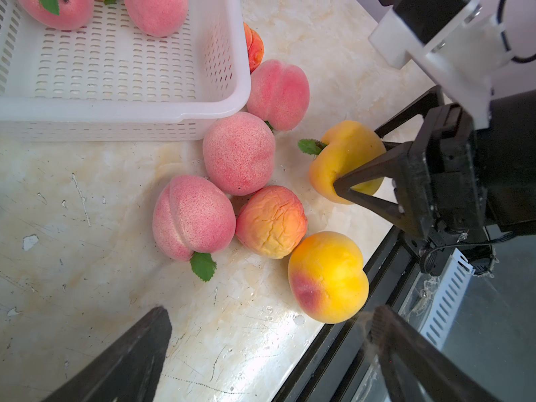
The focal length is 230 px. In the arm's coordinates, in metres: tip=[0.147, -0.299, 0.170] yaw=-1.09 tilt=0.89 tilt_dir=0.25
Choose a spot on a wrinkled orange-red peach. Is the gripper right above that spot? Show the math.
Wrinkled orange-red peach: at (271, 219)
Where the gripper would land: (227, 302)
Offset right in the image ≈ 0.029 m
Offset up in the image ≈ 0.068 m
Image right, in the arm's axes = (cos(yaw), sin(yaw)) = (cos(-1.09), sin(-1.09)) = (0.462, -0.887)
Image up, in the arm's axes = (-sin(yaw), cos(yaw)) = (0.887, 0.462)
Move = offset right * image right + offset up * image up = 0.029 * (0.462, -0.887) + 0.068 * (0.887, 0.462) = (0.074, 0.006) m
Target = tip + move = (0.147, -0.299) + (0.074, 0.006) = (0.221, -0.293) m
Distance to move = sqrt(0.074^2 + 0.006^2) = 0.074 m
Lined up (within 0.02 m)? 0.074 >= 0.02, so no
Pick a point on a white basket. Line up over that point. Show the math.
White basket: at (102, 81)
Where the gripper would land: (227, 302)
Offset right in the image ≈ -0.166 m
Offset up in the image ≈ 0.229 m
Image right, in the arm's axes = (cos(yaw), sin(yaw)) = (cos(-1.09), sin(-1.09)) = (0.462, -0.887)
Image up, in the arm's axes = (-sin(yaw), cos(yaw)) = (0.887, 0.462)
Move = offset right * image right + offset up * image up = -0.166 * (0.462, -0.887) + 0.229 * (0.887, 0.462) = (0.126, 0.253) m
Target = tip + move = (0.147, -0.299) + (0.126, 0.253) = (0.273, -0.046) m
Distance to move = sqrt(0.126^2 + 0.253^2) = 0.283 m
Lined up before the move (within 0.02 m)? 0.283 >= 0.02, so no
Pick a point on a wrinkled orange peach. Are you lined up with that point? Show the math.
Wrinkled orange peach: at (253, 41)
Where the gripper would land: (227, 302)
Offset right in the image ≈ 0.007 m
Offset up in the image ≈ 0.291 m
Image right, in the arm's axes = (cos(yaw), sin(yaw)) = (cos(-1.09), sin(-1.09)) = (0.462, -0.887)
Image up, in the arm's axes = (-sin(yaw), cos(yaw)) = (0.887, 0.462)
Move = offset right * image right + offset up * image up = 0.007 * (0.462, -0.887) + 0.291 * (0.887, 0.462) = (0.261, 0.128) m
Target = tip + move = (0.147, -0.299) + (0.261, 0.128) = (0.408, -0.171) m
Distance to move = sqrt(0.261^2 + 0.128^2) = 0.291 m
Lined up (within 0.02 m)? 0.291 >= 0.02, so no
